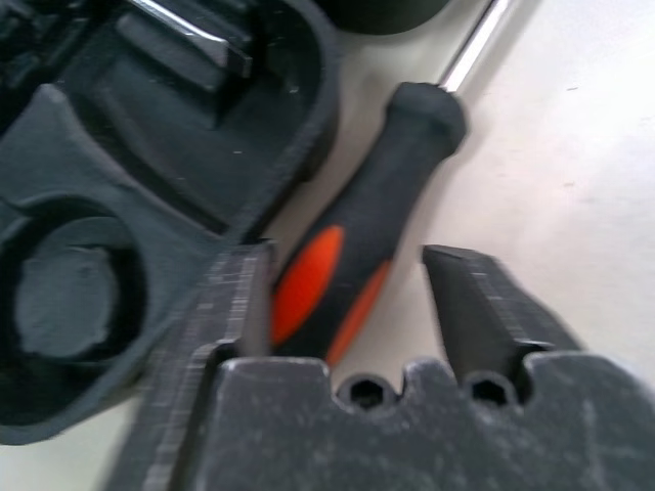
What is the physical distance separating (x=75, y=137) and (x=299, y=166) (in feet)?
0.204

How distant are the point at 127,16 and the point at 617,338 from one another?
0.163 metres

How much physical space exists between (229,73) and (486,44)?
0.075 meters

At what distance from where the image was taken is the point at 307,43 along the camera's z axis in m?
0.104

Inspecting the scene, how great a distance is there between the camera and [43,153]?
108mm

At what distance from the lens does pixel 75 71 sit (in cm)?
12.0

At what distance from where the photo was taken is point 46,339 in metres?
0.108

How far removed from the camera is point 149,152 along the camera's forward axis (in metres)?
0.115

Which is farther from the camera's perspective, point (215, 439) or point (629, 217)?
point (629, 217)

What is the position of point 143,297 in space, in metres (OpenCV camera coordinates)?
(-0.046, 0.015, 0.104)

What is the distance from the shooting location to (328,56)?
9.7 centimetres

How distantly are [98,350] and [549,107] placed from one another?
0.140m

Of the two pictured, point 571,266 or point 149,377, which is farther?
point 571,266

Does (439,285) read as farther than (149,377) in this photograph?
Yes

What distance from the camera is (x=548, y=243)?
0.355ft

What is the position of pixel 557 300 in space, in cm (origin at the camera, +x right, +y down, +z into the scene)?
(6.2, 1.6, 10.6)

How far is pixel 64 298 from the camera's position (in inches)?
4.32

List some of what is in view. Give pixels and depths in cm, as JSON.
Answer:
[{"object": "black-and-orange screwdriver", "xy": [410, 154], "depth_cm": 10.1}]
